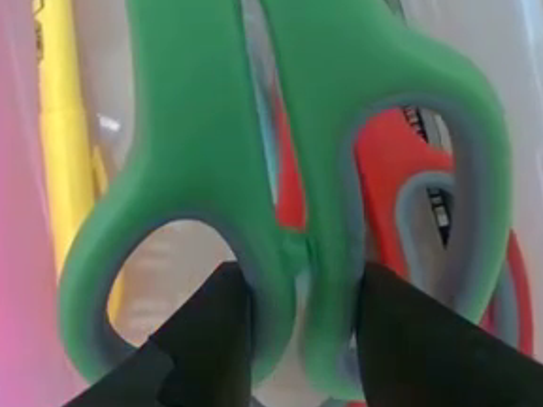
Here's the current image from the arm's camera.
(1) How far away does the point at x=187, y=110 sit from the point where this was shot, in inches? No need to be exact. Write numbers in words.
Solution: Three inches.
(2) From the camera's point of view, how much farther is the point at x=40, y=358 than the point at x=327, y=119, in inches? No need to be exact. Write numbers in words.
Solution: Three inches.
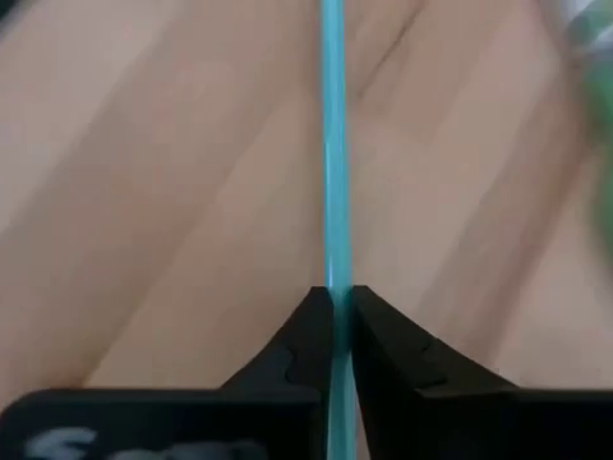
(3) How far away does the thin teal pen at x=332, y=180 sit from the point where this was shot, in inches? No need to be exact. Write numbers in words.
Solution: Five inches.
